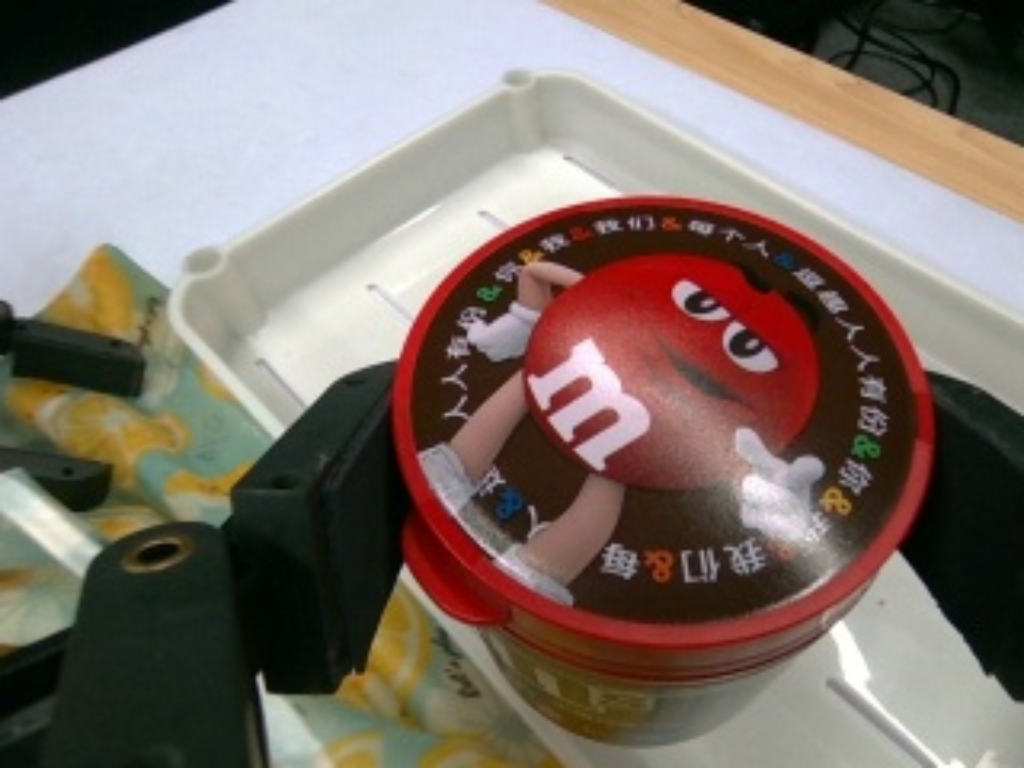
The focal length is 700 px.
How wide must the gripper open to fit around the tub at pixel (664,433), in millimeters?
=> 67mm, roughly.
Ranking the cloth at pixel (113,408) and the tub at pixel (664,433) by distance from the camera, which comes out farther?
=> Farther: the cloth
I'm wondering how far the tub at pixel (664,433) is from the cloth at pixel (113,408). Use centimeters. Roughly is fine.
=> Close to 23cm.
